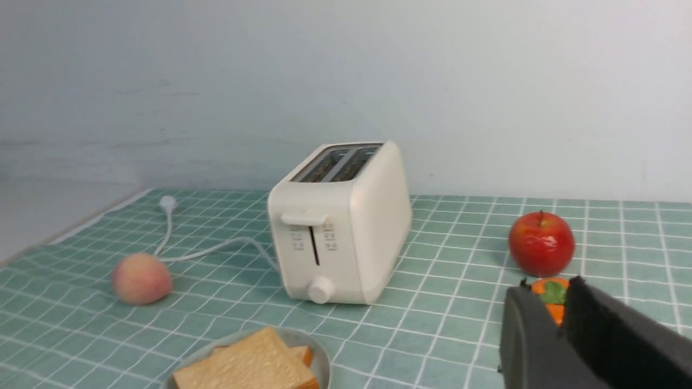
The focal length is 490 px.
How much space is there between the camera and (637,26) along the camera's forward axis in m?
0.69

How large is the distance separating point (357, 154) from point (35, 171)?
1.23 m

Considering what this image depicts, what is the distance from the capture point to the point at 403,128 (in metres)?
0.90

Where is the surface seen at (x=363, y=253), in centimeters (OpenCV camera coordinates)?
(0.9, 5.9, 58.0)

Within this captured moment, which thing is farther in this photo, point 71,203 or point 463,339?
point 71,203

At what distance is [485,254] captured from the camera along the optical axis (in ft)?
2.34

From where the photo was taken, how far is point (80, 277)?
0.85 metres

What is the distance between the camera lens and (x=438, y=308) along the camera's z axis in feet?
2.01

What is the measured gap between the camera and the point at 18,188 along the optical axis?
4.721 feet

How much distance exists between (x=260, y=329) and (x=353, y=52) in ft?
1.69

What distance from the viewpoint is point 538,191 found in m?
0.85

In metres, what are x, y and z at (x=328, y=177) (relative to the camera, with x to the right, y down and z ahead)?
(-0.035, -0.033, 0.618)

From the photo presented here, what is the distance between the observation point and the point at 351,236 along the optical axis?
0.57 metres

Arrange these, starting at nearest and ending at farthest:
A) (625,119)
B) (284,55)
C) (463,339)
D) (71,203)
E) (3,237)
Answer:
(463,339) → (625,119) → (284,55) → (3,237) → (71,203)

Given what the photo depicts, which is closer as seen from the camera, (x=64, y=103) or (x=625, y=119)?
(x=625, y=119)

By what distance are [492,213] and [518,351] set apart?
768mm

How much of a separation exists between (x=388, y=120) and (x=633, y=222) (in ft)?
1.42

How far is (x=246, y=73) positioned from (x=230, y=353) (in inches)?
24.91

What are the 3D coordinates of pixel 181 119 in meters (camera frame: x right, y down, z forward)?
(-0.401, -0.193, 1.127)

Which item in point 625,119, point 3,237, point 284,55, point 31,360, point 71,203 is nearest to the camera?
point 31,360

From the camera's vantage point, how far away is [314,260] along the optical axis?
1.968 ft

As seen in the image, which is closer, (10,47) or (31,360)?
(31,360)

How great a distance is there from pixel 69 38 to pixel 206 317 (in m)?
0.87
